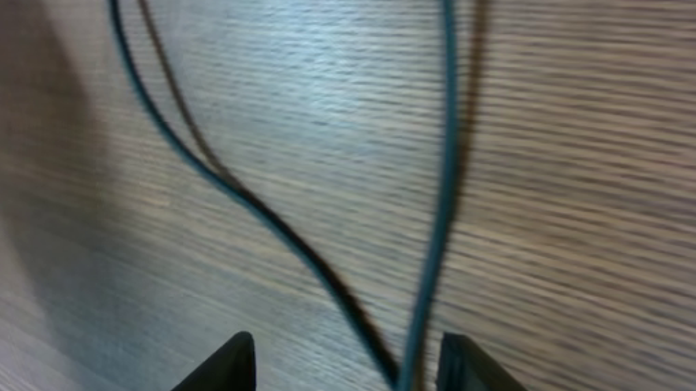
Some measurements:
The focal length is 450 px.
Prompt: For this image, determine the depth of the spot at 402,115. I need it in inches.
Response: 4.9 in.

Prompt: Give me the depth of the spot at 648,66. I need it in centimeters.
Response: 9.5 cm.

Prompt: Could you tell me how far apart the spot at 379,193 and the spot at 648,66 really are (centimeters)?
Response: 7.2 cm.

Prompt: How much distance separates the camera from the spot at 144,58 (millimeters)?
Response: 167 mm.

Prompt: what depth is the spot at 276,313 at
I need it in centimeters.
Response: 15.7 cm.

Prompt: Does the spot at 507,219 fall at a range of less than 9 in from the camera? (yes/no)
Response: Yes.

